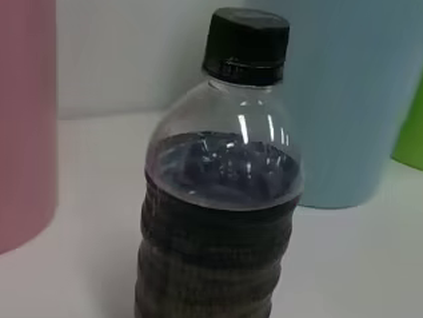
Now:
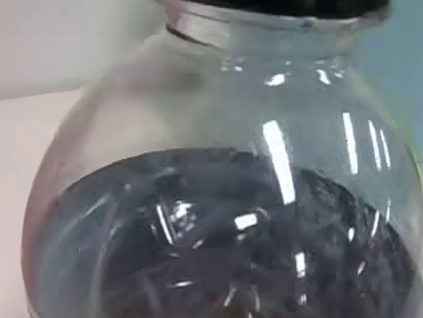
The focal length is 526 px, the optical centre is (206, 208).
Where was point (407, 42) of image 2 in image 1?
[350, 83]
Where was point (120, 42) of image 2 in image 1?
[164, 79]
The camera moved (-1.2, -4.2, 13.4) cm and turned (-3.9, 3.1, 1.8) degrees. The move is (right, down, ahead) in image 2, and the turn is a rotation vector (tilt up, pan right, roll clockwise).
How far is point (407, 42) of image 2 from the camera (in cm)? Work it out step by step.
In image 1: (350, 83)
Lens distortion: small
With the camera's turn undone = (350, 83) rotated by (3.9, -3.1, -1.8) degrees = (318, 42)
Parallax in x = 318 - 407 = -89 px
Pixels from centre = 318 - 206 = 112 px
Depth = (focal length · move right - pixels from centre · move ahead) / parallax = (526 · (-1.2) - 112 · 13.4) / (-89) = (-631.2 - 1500.8) / (-89) = -2132 / (-89) = 24.0 cm
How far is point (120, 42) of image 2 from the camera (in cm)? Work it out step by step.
In image 1: (164, 79)
Lens distortion: small
With the camera's turn undone = (164, 79) rotated by (3.9, -3.1, -1.8) degrees = (129, 41)
Parallax in x = 129 - 120 = 9 px, too small to triangulate
Depth ≈ 40.5 cm
